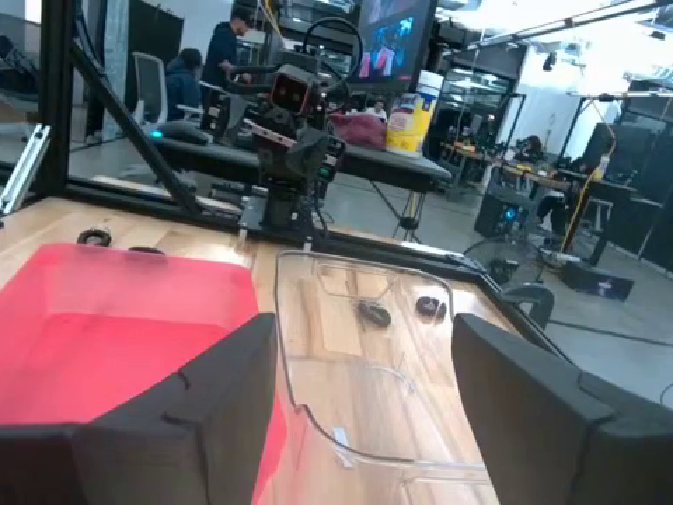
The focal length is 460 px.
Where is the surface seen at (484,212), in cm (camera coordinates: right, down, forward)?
(146.8, -39.6, 454.4)

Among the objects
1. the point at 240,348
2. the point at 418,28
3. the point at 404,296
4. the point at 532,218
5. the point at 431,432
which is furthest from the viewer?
the point at 532,218

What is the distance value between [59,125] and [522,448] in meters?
0.766

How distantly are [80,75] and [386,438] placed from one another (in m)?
0.705

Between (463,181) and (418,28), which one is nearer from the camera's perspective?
(418,28)

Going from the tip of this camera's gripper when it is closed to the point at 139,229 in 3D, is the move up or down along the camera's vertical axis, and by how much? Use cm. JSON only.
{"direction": "up", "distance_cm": 5.3}

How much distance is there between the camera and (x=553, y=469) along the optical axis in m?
0.069

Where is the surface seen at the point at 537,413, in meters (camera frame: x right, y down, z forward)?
(0.032, 0.025, 0.072)

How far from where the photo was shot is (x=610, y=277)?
13.158ft

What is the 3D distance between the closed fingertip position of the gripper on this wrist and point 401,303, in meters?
0.545

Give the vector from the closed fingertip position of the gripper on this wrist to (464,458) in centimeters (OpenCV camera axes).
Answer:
(9.7, 15.0, 26.5)

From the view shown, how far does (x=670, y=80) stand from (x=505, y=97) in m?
1.601

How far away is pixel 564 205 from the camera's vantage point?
4.533 metres

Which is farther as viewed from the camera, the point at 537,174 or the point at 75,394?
the point at 537,174

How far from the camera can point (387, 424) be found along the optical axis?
1.288 ft

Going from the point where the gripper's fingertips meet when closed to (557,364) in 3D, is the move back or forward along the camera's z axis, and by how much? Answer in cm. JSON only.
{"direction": "back", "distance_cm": 3.0}

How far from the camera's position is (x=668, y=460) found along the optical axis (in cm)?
4.9

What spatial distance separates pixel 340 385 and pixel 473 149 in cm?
482.4

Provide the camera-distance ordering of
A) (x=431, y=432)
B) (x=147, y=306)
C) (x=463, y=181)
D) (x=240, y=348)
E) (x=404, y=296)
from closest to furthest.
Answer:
(x=240, y=348)
(x=431, y=432)
(x=147, y=306)
(x=404, y=296)
(x=463, y=181)

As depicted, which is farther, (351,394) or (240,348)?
(351,394)

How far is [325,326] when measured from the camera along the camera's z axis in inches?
20.88

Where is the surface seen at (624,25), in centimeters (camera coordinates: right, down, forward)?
(293.7, -230.7, 465.5)

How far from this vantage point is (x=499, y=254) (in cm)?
338.9

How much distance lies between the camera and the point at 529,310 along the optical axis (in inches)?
28.77

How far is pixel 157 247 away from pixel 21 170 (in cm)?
21.4

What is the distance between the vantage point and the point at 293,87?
1.884 ft

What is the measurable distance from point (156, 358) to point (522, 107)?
17.539ft
